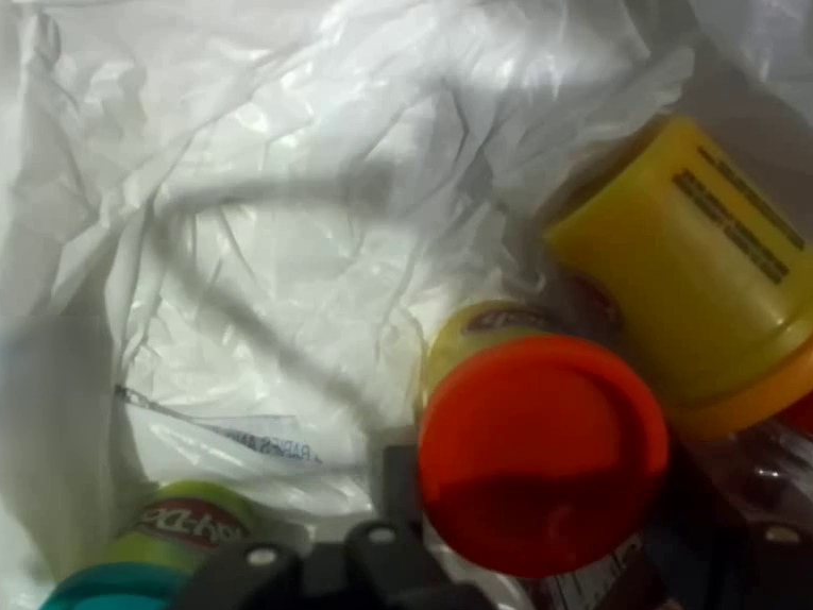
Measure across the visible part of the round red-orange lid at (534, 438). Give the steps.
True size ≈ 4.9 cm
Edge pixels: (497, 345), (585, 565)
Size in the image = sqrt((585 - 497)^2 + (565 - 345)^2) = 237 px
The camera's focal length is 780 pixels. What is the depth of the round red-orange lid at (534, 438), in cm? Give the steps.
Distance from the camera = focal length * true size / size in the image = 780 * 4.9 / 237 = 16.1 cm
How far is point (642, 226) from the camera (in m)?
0.15
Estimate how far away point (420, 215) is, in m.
0.18
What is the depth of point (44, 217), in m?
0.17
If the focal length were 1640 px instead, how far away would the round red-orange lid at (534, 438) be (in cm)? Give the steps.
Distance from the camera = focal length * true size / size in the image = 1640 * 4.9 / 237 = 33.9 cm
